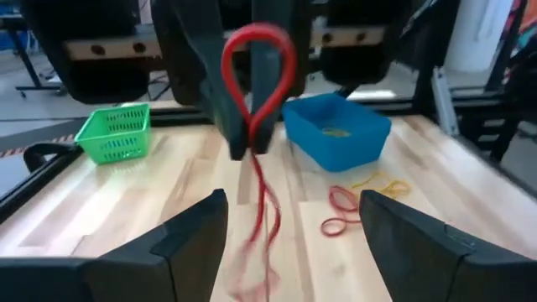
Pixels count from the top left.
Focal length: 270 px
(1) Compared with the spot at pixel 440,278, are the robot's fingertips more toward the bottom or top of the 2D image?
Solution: Top
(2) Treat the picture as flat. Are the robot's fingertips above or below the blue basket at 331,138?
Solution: Below
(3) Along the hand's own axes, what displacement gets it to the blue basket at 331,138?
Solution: 7.7 centimetres to the right, 6.1 centimetres down, 28.8 centimetres forward
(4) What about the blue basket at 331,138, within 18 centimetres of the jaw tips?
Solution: Nope
